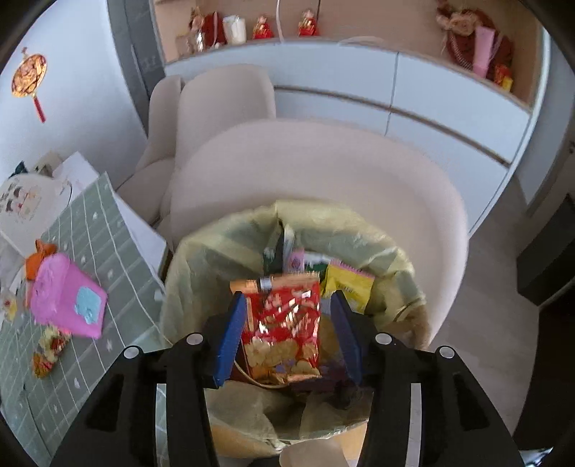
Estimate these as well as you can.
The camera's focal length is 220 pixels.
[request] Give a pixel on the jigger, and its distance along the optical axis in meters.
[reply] I'd need a view that shows the jigger, and this one doesn't.
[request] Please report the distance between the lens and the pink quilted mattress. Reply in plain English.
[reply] There isn't a pink quilted mattress in this view.
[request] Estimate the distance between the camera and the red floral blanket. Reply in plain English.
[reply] I can't answer that: there isn't a red floral blanket in the photo.
[request] Find the red snack packet and give the pixel.
[reply] <282, 323>
